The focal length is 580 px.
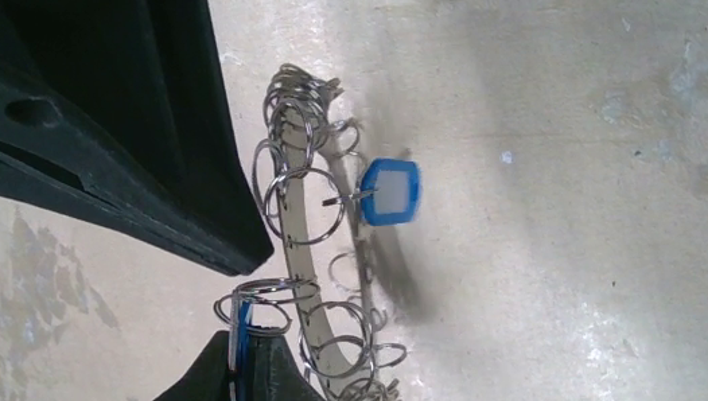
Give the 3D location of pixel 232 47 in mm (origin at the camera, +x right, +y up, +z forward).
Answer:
(-66, 82, 311)

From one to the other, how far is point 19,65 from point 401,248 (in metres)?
0.216

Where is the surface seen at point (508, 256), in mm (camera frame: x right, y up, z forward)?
(69, -26, 272)

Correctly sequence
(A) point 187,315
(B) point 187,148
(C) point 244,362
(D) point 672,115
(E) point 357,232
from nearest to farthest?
(C) point 244,362 → (B) point 187,148 → (D) point 672,115 → (E) point 357,232 → (A) point 187,315

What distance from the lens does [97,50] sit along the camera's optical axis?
5.05 inches

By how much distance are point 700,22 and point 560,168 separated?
71 millimetres

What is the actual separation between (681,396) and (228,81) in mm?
260

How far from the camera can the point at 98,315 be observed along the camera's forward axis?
37.7 centimetres

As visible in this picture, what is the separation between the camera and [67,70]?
0.389 ft

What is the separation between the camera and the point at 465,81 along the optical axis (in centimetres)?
27.0

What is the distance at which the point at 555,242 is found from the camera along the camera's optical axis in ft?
0.867

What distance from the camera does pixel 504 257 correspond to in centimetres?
27.3

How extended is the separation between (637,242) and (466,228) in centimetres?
6.9

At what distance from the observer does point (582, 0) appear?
0.250 meters

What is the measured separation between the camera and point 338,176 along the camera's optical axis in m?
0.296

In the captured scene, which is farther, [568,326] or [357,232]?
[357,232]

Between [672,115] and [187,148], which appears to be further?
[672,115]

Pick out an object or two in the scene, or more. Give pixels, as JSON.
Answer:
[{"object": "blue-headed key", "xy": [241, 398]}]
